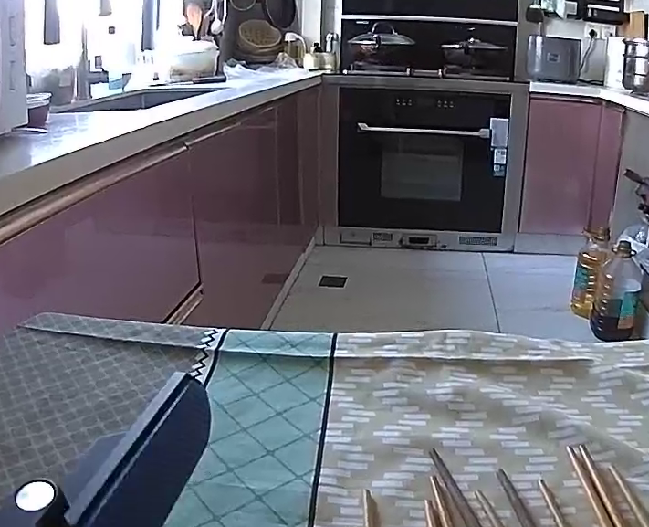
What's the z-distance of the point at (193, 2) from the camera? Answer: 2.18 m
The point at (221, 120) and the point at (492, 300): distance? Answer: 1.27 m
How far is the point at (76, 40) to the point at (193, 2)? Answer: 0.92 m
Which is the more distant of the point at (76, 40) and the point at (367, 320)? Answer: the point at (367, 320)
